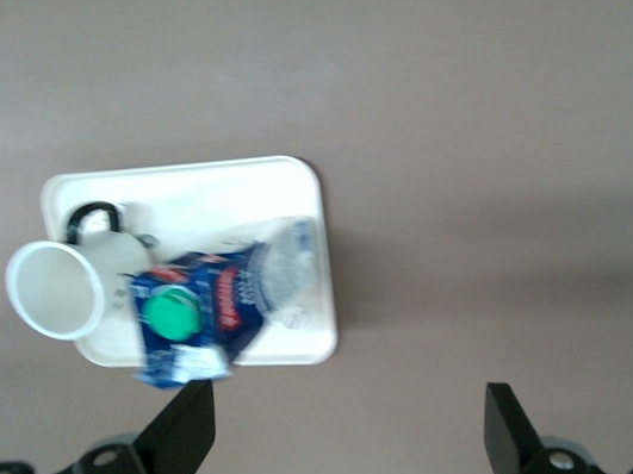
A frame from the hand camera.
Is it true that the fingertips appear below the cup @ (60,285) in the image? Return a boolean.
True
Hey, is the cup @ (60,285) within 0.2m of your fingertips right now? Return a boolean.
False
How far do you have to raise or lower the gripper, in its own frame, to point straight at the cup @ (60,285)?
0.034m down
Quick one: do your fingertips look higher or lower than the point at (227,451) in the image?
Higher
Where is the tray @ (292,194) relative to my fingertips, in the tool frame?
0.078m to the left, 0.057m up and 0.306m forward
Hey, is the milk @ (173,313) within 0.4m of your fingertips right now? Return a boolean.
True
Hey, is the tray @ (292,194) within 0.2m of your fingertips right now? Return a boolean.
False
